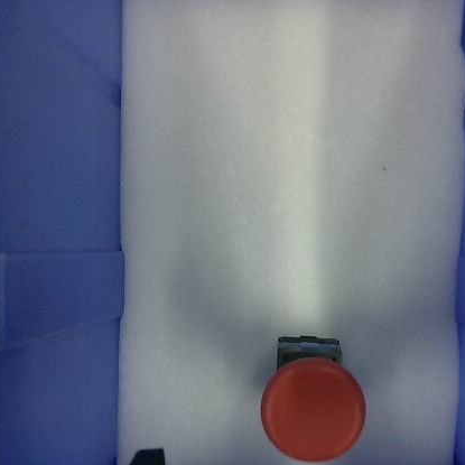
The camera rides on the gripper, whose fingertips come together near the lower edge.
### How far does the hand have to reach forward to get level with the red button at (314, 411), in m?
Roughly 0.027 m ahead of the tips.

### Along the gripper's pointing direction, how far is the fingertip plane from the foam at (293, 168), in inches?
Something like 4.4 in.

